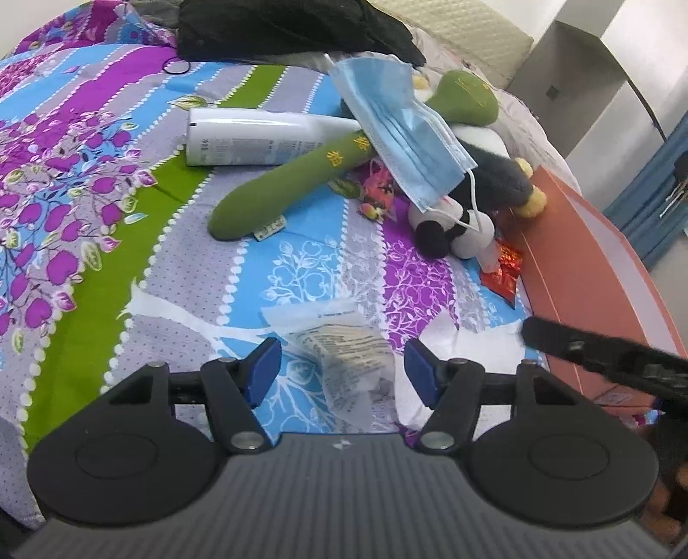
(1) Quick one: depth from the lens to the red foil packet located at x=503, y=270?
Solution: 37.8 centimeters
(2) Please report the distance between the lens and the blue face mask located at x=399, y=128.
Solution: 31.3 centimeters
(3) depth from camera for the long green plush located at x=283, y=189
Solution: 25.6 centimeters
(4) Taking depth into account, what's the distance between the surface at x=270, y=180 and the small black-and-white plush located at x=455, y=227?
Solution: 19.7 centimeters
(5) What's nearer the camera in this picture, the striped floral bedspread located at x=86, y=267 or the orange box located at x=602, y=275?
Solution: the striped floral bedspread
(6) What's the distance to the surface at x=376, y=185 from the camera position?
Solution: 31.8 centimeters
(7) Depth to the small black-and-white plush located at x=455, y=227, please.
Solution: 32.9 centimeters
